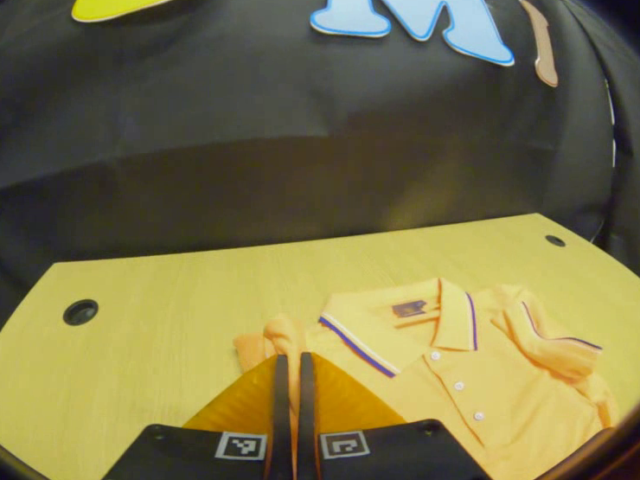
- Where along the depth axis is the pale wooden table at (154,333), counting from the camera?
- 9.4 inches
- How far away does the spot at pixel (171,124) sit from the point where this was shot?
- 12.1 inches
- 7 inches: is the spot at pixel (257,329) farther than that from the camera? Reply YES or NO.
- YES
- Is the spot at pixel (183,320) nearer to the camera than the spot at pixel (137,196), or the other way round?
- the spot at pixel (183,320)
